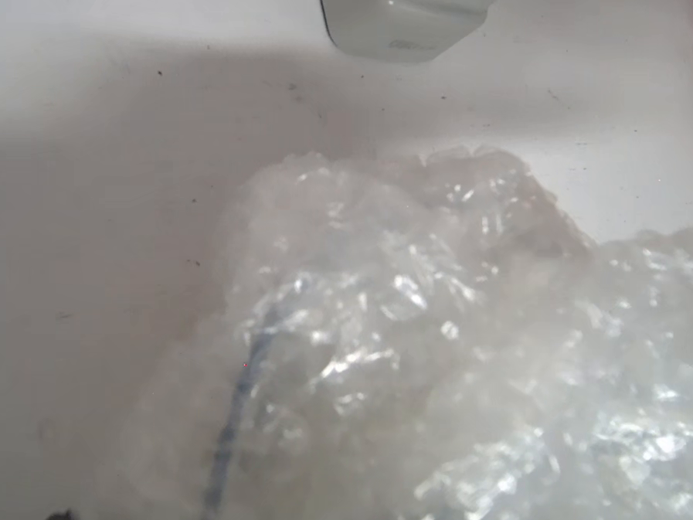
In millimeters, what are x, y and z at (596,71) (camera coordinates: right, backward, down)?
(117, -276, -86)

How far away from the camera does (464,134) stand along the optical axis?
202 millimetres

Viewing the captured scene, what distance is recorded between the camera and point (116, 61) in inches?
4.59

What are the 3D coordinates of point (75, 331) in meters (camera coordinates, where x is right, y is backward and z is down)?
(-0.060, -0.106, 0.015)

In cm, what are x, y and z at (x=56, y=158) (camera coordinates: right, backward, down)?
(-6.5, -10.6, -2.1)

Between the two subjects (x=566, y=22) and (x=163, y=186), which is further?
(x=566, y=22)

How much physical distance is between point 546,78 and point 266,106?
0.151 meters

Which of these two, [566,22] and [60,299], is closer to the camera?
[60,299]

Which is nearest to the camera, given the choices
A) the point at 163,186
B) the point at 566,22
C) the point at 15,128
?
the point at 15,128

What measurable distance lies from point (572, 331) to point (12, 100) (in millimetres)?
118

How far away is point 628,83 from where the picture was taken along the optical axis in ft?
0.975

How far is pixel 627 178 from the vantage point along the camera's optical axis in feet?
0.928

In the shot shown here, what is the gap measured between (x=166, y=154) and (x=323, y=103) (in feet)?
0.183

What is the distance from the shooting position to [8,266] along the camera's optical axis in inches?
3.87

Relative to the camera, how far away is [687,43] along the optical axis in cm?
35.5

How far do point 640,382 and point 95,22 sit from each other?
132mm

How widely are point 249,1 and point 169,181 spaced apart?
0.058 meters

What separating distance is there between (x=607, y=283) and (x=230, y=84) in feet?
0.321

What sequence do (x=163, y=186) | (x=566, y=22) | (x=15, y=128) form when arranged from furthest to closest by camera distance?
(x=566, y=22) > (x=163, y=186) > (x=15, y=128)

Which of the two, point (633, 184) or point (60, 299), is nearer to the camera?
point (60, 299)

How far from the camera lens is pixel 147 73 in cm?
12.2

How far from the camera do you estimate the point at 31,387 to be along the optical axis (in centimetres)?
10.0

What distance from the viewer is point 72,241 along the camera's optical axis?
4.21 inches
